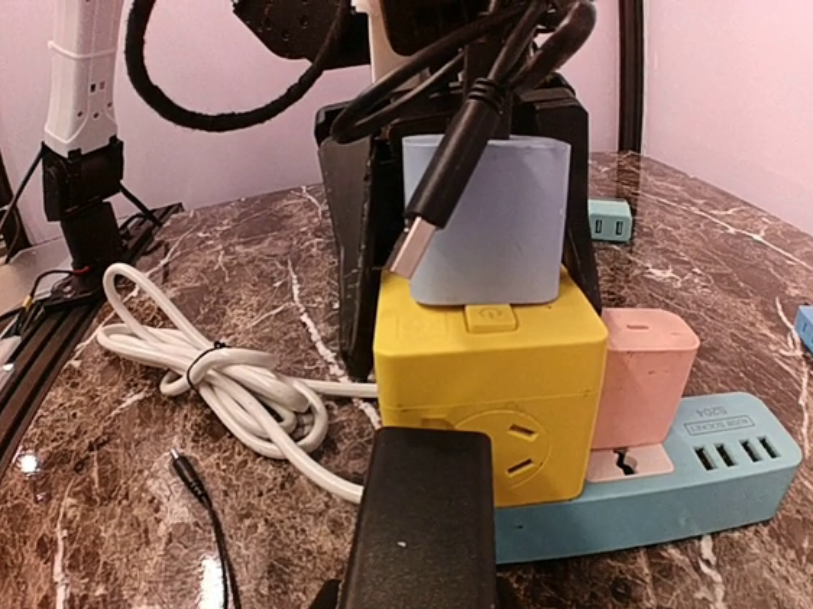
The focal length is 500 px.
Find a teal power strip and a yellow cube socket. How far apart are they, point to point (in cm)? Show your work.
Teal power strip: pixel (737, 459), depth ≈ 15.2 cm
Yellow cube socket: pixel (505, 372), depth ≈ 11.8 cm
Difference across the image ≈ 10.2 cm
Depth difference = 15.2 − 11.8 = 3.4 cm
Straight-line distance = √(difference across the image² + depth difference²) = √(10.2² + 3.4²) = 10.8 cm
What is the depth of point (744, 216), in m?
0.45
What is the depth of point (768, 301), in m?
0.30
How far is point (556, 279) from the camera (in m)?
0.12
